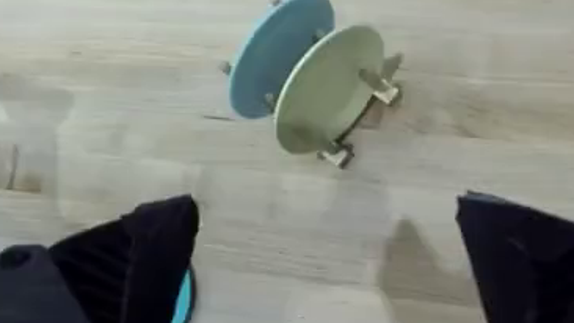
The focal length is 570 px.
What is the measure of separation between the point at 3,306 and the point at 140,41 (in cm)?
48.3

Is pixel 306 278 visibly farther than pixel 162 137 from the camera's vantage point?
No

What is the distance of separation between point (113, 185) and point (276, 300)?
0.20 m

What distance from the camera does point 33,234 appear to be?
0.58 meters

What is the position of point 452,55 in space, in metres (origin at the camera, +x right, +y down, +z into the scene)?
(0.142, -0.091, 0.483)

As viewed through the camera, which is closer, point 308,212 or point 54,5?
point 308,212

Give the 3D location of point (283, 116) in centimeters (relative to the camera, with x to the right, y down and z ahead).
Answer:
(-0.2, -3.2, 41.3)

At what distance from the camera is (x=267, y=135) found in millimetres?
521

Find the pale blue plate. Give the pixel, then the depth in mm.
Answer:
(272,50), 423 mm

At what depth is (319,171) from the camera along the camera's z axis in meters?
0.50

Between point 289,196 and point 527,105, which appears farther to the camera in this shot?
point 289,196

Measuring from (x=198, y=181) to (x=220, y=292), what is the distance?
0.338ft

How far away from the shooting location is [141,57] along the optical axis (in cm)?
57.4

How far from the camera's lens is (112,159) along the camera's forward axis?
0.56 meters

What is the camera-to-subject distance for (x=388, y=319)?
18.19 inches

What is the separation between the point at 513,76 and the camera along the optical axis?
0.47m

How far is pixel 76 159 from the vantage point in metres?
0.58

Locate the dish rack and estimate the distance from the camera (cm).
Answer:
[348, 129], 49.0 cm

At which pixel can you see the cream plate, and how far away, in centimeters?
(325,88), 43.4 centimeters

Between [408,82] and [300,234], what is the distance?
0.530 ft
